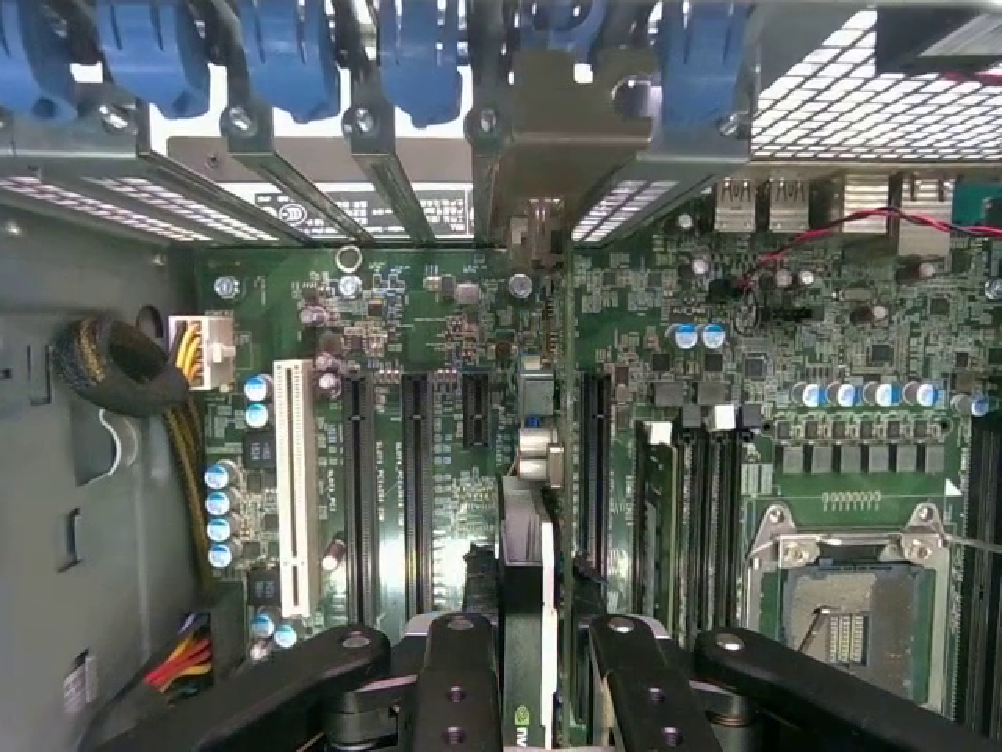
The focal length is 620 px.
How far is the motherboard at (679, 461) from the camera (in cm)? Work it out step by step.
Physical size ≈ 27.4 cm
Edges: (206, 439), (979, 476)
Size in the image = √((979 − 206)² + (476 − 439)²) = 774 px
Depth = focal length × physical size / size in the image = 620 × 27.4 / 774 = 21.9 cm
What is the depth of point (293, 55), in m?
0.086
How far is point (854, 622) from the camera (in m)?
0.223
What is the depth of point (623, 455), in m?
0.216
